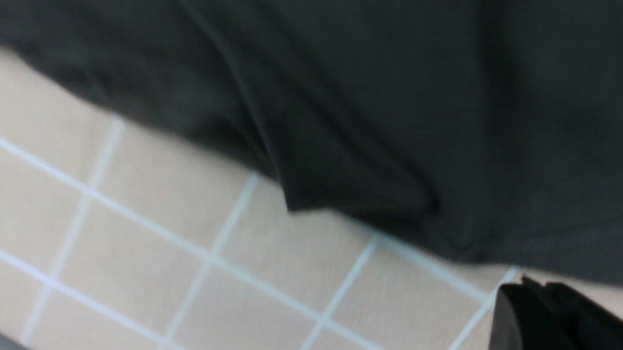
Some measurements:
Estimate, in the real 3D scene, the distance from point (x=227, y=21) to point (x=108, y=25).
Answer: Around 42 millimeters, point to point.
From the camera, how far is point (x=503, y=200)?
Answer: Its depth is about 179 millimeters.
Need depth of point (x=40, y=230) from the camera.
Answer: It's roughly 206 millimeters from the lens.
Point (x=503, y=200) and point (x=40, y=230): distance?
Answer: It comes to 174 millimeters.
